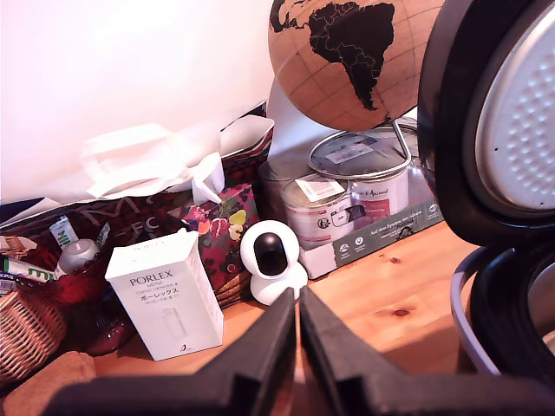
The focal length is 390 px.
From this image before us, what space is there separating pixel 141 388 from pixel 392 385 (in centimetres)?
3.6

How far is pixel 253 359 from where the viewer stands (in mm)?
85

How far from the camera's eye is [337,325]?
0.331 ft

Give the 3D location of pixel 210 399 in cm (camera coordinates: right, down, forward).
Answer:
(-1.0, 2.7, 5.4)

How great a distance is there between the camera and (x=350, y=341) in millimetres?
93

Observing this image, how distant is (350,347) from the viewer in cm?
9.0

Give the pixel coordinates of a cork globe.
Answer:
(347,52)

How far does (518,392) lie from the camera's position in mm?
54

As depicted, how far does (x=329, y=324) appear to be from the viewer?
0.333 ft

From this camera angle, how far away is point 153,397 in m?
0.055

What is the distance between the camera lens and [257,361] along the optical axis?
0.084 metres

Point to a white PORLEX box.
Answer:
[166,295]

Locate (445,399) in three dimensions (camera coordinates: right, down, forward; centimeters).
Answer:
(2.2, 2.6, 5.3)
